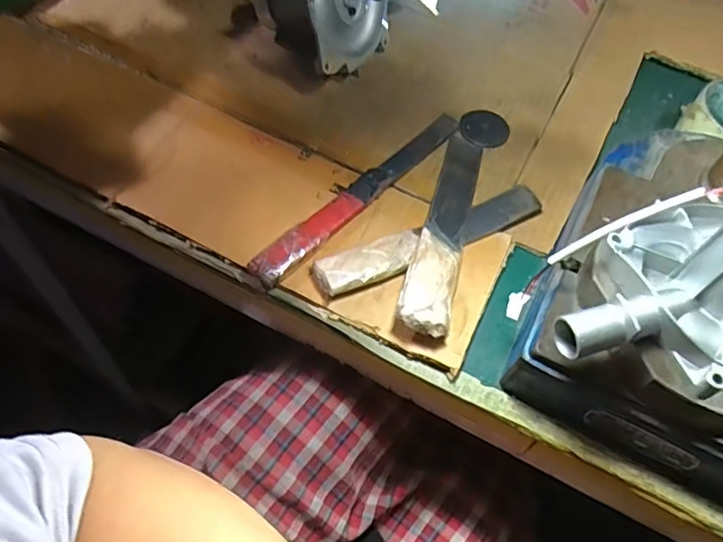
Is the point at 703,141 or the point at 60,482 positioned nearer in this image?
the point at 60,482

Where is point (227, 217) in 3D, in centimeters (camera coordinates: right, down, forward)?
(-10.0, -4.0, 42.9)

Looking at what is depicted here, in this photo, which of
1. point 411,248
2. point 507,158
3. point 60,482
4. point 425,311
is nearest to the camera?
point 60,482

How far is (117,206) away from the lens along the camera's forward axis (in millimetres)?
432

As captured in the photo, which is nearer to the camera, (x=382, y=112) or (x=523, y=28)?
(x=382, y=112)

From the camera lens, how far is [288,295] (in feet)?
1.299

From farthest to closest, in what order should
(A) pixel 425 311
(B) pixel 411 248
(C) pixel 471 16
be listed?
1. (C) pixel 471 16
2. (B) pixel 411 248
3. (A) pixel 425 311

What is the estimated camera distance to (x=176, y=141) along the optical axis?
465 mm

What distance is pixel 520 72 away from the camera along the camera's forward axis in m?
0.529

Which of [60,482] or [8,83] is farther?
[8,83]

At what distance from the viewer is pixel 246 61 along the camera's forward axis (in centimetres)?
52.5

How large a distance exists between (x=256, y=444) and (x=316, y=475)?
49 mm

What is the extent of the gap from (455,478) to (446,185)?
0.242 m

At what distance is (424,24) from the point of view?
543mm

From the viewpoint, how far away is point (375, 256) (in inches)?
15.66

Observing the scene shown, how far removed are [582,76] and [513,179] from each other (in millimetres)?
151

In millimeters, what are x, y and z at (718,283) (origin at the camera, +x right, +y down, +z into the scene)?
(183, 6, 295)

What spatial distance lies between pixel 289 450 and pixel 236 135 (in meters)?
0.255

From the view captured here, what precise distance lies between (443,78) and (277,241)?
232mm

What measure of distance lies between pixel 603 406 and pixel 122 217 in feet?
1.162

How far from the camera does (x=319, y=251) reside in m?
0.408

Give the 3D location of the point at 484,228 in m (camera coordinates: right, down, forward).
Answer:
(0.092, -0.032, 0.429)

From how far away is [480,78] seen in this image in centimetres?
51.7
